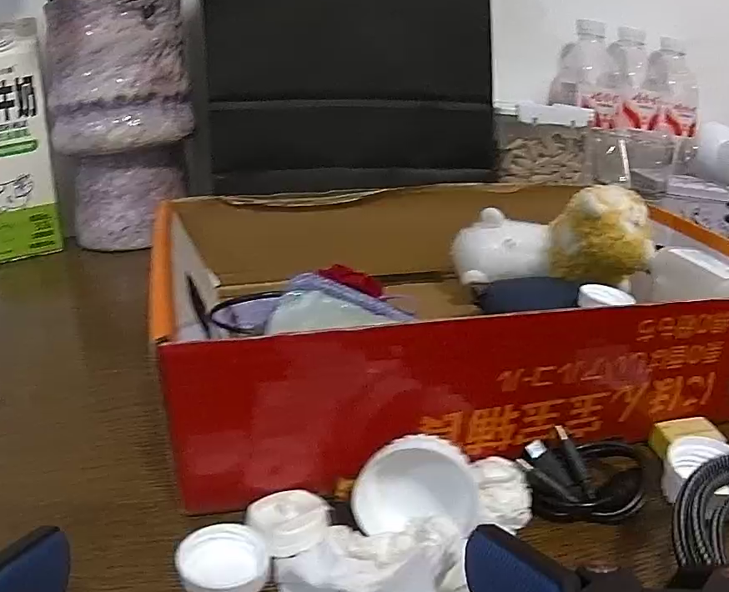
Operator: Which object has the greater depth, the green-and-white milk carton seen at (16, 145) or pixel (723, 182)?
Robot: Pixel (723, 182) is the more distant one.
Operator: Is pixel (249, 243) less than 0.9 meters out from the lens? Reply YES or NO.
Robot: YES
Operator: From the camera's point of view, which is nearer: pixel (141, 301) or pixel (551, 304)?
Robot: It looks like pixel (551, 304) is nearer.
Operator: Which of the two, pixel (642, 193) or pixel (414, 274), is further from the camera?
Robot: I think pixel (642, 193).
